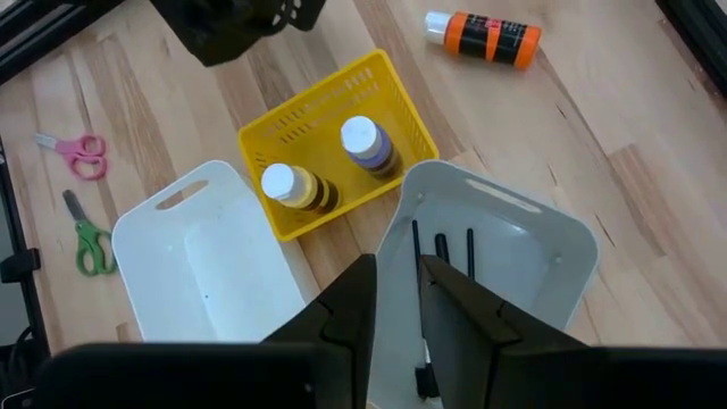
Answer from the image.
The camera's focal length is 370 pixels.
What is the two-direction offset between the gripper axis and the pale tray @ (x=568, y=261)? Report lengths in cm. 14.3 centimeters to the right and 8.0 centimeters down.
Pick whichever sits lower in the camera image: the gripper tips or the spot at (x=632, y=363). The spot at (x=632, y=363).
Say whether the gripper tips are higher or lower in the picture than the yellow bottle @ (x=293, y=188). Lower.
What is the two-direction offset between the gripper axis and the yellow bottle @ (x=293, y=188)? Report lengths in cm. 6.2 centimeters to the left and 2.7 centimeters down.
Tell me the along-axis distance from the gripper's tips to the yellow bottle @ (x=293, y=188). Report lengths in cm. Around 16.4 centimeters.
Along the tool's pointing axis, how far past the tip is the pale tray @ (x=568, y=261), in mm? Around 148 millimeters.
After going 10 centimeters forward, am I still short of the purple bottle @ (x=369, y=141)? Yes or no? Yes.
